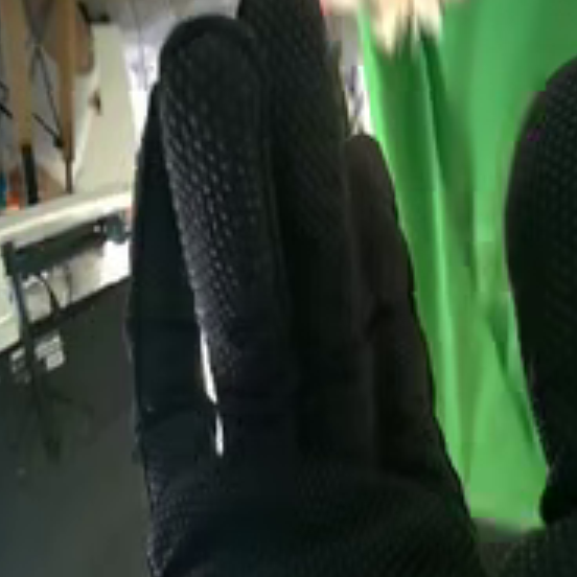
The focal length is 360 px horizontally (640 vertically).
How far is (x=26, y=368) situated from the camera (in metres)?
0.580

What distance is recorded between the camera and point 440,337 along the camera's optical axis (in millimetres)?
1348

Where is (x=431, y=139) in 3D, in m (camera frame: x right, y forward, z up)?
(0.510, 1.249, 0.300)

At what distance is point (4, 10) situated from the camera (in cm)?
59.0

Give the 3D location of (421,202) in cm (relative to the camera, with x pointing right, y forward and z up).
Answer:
(49.4, 129.6, 18.0)

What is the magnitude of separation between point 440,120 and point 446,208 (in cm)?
17.5

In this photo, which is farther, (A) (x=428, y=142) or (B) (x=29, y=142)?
(A) (x=428, y=142)

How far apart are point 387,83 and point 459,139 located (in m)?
0.282

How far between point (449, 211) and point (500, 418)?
48.1 centimetres

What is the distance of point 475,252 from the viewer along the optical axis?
122.1cm

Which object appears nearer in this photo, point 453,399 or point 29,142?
point 29,142

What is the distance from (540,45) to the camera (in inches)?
40.56

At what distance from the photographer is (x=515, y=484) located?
1278 millimetres

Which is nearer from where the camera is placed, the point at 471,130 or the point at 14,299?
the point at 14,299

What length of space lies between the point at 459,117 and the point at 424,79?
0.143 metres

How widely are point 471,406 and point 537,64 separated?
0.710 m

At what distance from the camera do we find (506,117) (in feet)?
3.618

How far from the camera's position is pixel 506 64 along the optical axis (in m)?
1.086

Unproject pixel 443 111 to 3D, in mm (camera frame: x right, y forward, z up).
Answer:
(539, 1210, 346)

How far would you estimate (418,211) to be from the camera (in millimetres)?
1307

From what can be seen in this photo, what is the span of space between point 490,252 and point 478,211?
0.091 metres
